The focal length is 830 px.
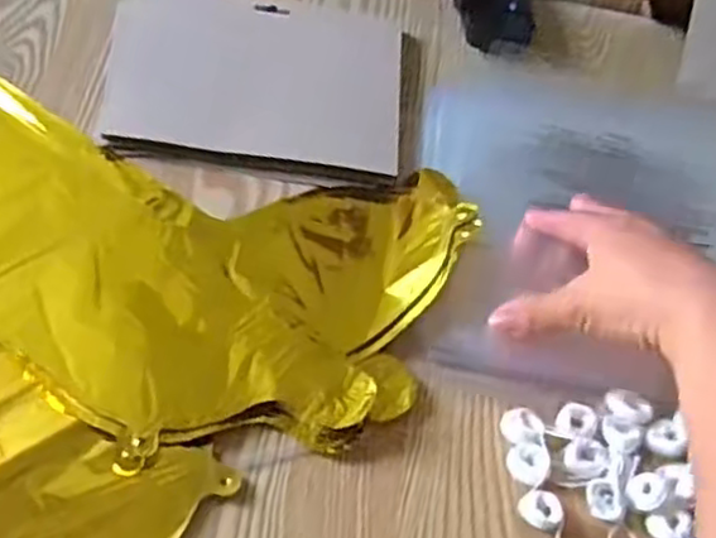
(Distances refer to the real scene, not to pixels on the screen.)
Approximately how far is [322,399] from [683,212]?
0.28m

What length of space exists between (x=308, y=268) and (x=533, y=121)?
213mm

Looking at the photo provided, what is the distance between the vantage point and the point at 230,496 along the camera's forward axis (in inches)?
15.70

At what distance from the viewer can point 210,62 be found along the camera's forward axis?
602 millimetres

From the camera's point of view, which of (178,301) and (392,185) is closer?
(178,301)

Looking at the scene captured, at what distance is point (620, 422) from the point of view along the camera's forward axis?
0.46m

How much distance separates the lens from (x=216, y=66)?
23.68 inches

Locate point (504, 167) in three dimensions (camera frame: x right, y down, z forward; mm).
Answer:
(95, -66, 581)

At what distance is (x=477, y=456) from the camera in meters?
0.44

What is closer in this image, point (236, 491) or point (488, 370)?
point (236, 491)

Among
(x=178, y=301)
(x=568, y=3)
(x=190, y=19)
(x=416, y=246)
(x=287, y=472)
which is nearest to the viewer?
(x=287, y=472)

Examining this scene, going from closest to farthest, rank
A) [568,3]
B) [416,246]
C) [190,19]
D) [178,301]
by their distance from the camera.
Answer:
[178,301] → [416,246] → [190,19] → [568,3]

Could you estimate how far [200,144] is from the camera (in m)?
0.56

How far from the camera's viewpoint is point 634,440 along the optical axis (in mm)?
457

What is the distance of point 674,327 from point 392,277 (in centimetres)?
16.3

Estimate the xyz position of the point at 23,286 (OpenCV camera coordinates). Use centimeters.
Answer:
(-19.2, 1.0, 45.5)

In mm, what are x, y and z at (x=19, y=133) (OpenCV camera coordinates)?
(-224, -90, 534)

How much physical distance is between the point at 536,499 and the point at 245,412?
0.504 feet

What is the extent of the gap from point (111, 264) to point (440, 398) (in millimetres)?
203

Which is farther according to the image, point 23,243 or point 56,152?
point 56,152

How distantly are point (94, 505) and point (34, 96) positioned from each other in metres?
0.32

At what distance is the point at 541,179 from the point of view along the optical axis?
0.58m

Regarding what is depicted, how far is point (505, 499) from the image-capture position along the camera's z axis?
42.9 centimetres
